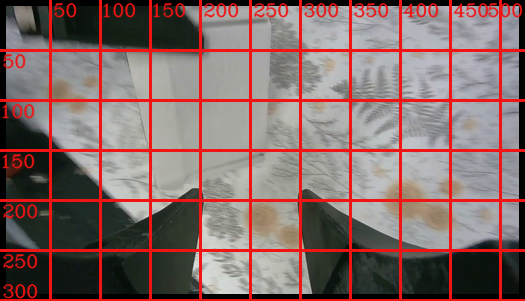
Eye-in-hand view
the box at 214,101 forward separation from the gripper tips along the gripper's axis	91 millimetres
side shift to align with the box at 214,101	28 millimetres left
